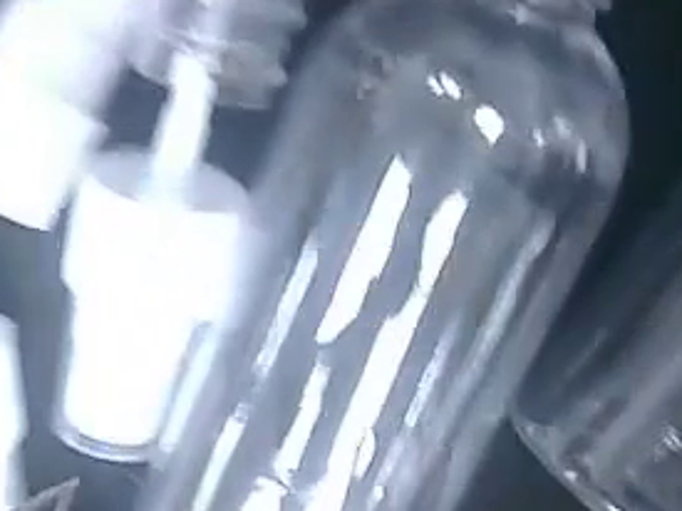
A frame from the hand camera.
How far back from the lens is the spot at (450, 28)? Approx. 14.1 cm.
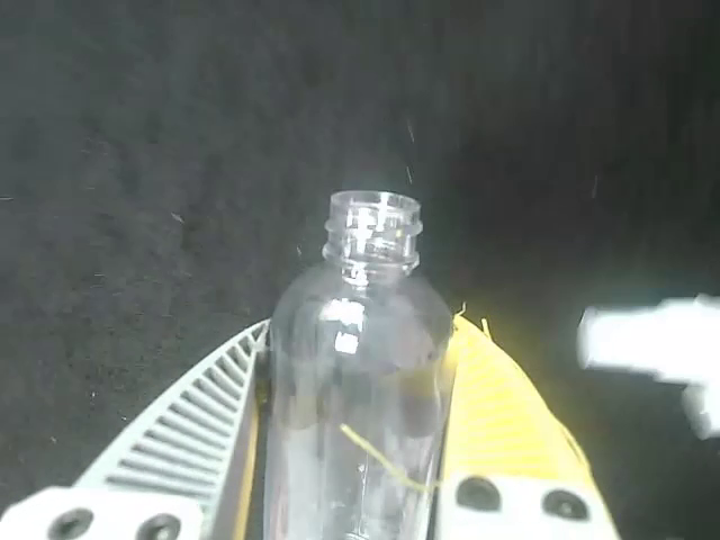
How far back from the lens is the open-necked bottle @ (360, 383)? Approx. 10.1 cm.
